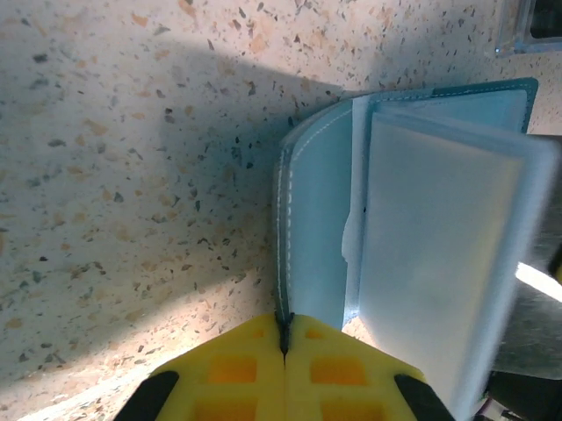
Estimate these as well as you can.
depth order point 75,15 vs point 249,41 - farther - Point 249,41.
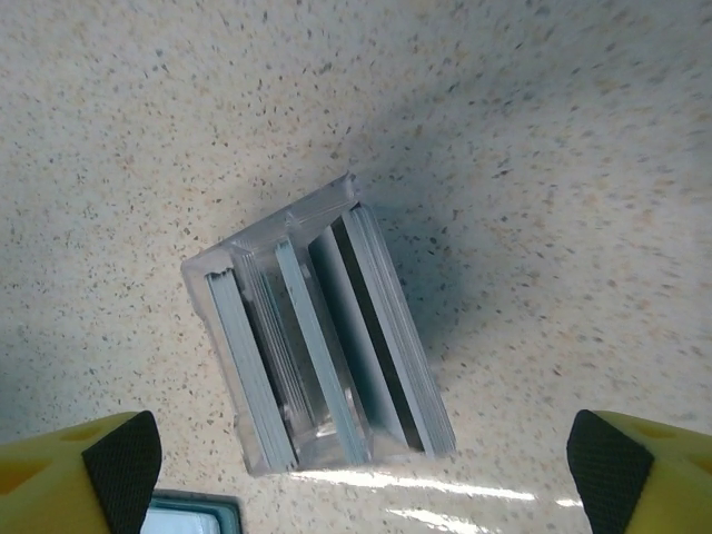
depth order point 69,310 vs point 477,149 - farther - Point 69,310.
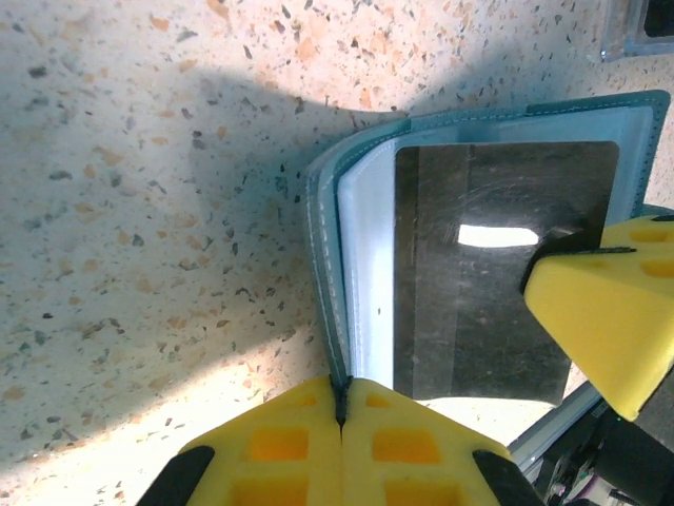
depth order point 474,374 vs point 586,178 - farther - Point 474,374.
